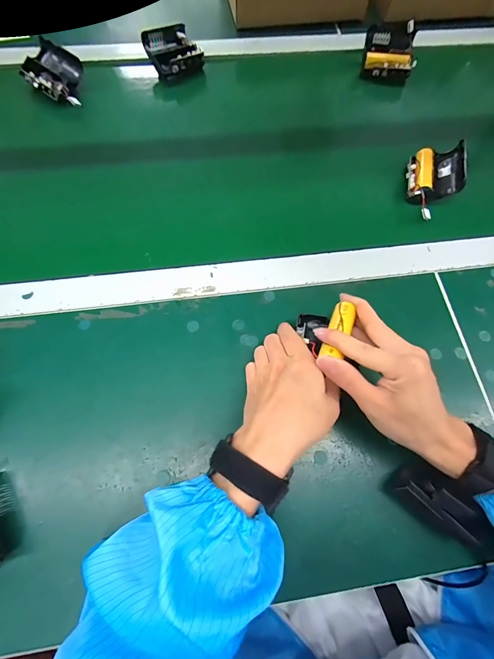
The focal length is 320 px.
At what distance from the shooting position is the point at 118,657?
19.9 centimetres

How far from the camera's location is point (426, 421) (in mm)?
257

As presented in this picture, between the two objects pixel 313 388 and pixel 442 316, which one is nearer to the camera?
pixel 313 388

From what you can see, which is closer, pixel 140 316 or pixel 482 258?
pixel 140 316

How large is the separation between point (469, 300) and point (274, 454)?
31.6 centimetres

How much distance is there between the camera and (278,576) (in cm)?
21.9

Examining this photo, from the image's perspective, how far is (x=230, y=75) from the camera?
2.104 ft

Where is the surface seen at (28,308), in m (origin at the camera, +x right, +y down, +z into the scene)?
(-0.246, -0.023, 0.364)

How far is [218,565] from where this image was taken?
8.37 inches

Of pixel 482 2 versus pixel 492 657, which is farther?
pixel 482 2

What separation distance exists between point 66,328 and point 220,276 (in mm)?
180

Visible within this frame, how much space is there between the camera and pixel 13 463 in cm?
30.8

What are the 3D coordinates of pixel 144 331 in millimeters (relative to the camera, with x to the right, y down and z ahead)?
(-115, 2, 363)

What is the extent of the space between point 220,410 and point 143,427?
3.11 inches

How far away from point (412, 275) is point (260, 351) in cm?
22.2

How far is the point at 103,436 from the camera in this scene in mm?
319

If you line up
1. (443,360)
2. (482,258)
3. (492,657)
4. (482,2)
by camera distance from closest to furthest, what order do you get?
(492,657) < (443,360) < (482,258) < (482,2)

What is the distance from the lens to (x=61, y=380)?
0.337 metres

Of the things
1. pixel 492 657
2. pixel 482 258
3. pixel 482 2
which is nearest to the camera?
pixel 492 657

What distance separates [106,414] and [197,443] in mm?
98

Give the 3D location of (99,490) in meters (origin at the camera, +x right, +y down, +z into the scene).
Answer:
(-0.136, 0.149, 0.299)

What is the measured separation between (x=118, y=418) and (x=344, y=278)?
297 millimetres

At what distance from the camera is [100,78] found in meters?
0.501
